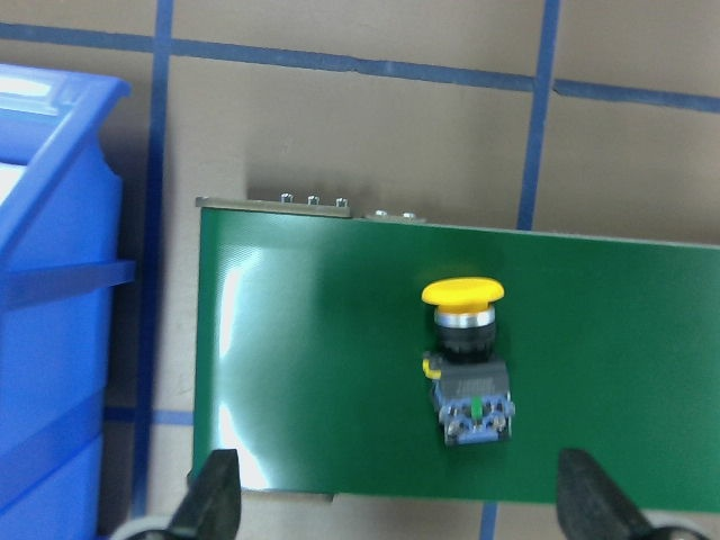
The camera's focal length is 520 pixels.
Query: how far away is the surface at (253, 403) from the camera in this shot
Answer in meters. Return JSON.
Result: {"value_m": 0.279}
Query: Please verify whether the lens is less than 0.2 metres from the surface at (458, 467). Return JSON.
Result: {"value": false}
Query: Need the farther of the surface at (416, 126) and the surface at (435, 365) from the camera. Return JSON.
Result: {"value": "surface at (416, 126)"}
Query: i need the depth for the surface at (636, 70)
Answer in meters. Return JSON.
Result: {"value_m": 0.333}
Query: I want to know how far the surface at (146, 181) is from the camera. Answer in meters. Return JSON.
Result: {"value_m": 0.333}
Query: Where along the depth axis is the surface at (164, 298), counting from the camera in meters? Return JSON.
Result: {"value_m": 0.340}
